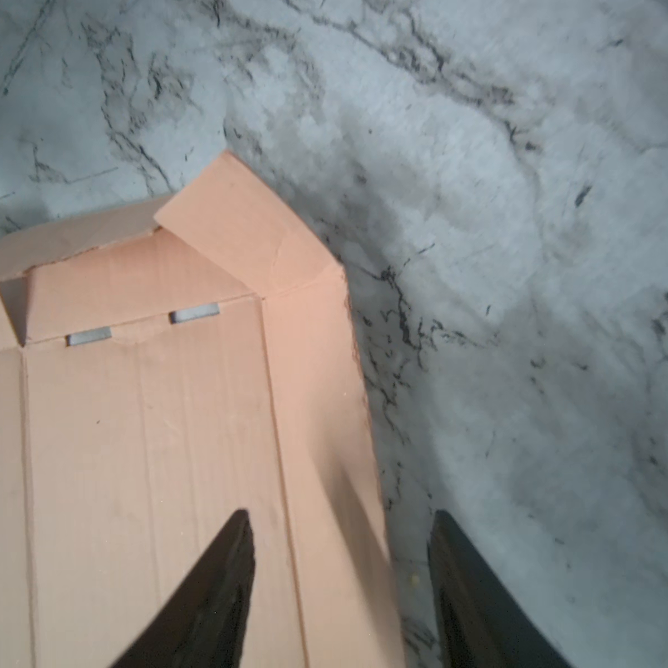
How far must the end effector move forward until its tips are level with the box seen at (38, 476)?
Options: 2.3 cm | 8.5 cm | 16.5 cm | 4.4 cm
4.4 cm

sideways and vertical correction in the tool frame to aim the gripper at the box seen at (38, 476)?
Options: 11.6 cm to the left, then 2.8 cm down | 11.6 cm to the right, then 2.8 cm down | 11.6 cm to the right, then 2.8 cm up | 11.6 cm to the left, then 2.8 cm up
11.6 cm to the left, then 2.8 cm down

